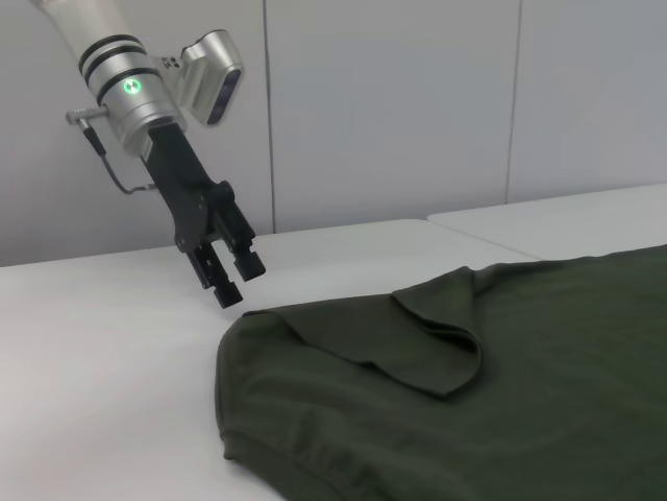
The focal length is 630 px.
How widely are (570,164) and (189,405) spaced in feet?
2.798

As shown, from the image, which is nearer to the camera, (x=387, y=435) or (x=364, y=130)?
(x=387, y=435)

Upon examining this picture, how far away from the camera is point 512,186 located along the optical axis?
3.416 feet

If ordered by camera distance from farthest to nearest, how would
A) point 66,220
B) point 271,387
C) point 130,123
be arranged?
1. point 66,220
2. point 130,123
3. point 271,387

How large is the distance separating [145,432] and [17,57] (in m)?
0.556

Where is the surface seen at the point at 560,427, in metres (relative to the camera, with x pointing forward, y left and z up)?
(0.369, -0.128, -0.102)

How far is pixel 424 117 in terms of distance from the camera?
953 millimetres

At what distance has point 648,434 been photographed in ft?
1.184

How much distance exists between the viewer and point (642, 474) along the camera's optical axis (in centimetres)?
32.4

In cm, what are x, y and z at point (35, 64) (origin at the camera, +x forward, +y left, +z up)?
(74.9, 35.7, 22.1)

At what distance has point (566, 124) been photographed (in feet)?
3.414

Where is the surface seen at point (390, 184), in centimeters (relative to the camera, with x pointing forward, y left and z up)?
(96.5, -7.7, 10.4)

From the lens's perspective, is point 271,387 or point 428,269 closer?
point 271,387

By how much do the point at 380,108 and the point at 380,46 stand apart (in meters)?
0.085

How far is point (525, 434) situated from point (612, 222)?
0.599m

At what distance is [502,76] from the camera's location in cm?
97.6

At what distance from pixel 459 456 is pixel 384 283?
1.012ft

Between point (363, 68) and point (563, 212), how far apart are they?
14.42 inches

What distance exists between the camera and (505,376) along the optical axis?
1.429 feet

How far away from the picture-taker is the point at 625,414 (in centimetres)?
38.2

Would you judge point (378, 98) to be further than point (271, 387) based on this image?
Yes

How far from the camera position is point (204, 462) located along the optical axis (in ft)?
1.145

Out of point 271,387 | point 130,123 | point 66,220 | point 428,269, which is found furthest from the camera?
point 66,220
